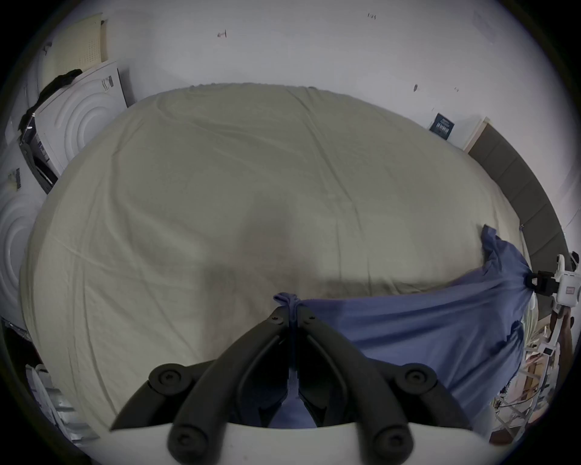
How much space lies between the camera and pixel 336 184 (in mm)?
225

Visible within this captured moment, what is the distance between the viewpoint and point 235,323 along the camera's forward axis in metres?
0.13

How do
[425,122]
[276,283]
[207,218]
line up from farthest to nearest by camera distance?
[425,122]
[207,218]
[276,283]

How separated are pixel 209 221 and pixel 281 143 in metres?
0.18

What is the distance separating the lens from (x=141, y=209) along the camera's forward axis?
17.0 cm

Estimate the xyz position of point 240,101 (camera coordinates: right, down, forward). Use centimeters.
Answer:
(-13.9, -36.6, 37.3)

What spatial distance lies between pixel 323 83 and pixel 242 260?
906 millimetres

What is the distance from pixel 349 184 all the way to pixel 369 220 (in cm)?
6.2

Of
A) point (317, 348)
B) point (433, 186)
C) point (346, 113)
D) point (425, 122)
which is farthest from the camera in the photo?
point (425, 122)

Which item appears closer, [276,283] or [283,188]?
[276,283]

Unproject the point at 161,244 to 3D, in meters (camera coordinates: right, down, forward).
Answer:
(-0.142, 0.012, 0.154)

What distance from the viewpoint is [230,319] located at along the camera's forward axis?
132mm

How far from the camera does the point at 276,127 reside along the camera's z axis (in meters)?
0.29

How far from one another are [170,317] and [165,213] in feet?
0.39

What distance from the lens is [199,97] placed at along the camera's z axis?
402 millimetres

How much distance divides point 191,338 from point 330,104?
62.9 cm

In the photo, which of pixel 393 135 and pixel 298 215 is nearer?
pixel 298 215

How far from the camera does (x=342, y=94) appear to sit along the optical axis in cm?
59.7

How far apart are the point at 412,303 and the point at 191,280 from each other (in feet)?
0.76

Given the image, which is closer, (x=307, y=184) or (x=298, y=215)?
(x=298, y=215)

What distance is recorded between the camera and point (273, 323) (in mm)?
85

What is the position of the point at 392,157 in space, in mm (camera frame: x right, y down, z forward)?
(216, -161, 303)

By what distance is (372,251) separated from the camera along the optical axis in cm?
18.0
